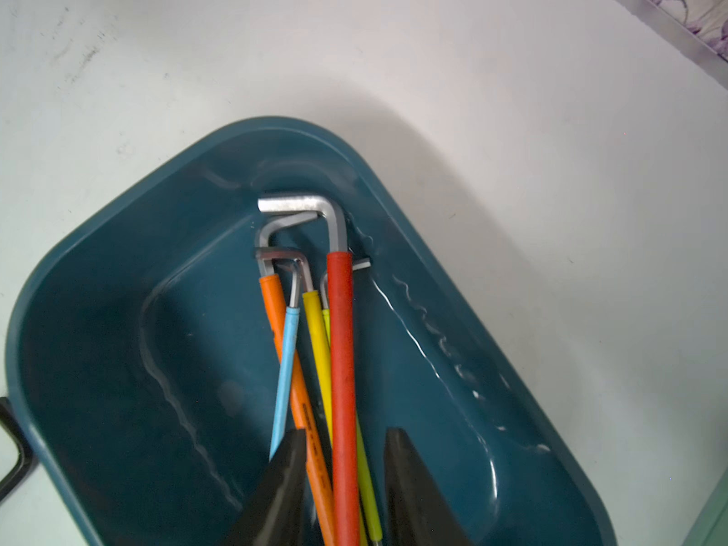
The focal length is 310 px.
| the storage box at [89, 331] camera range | 13.4 cm |
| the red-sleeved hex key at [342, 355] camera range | 15.5 cm |
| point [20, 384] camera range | 10.4 cm |
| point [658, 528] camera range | 19.9 cm |
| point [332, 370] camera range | 15.5 cm |
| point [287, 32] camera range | 19.7 cm |
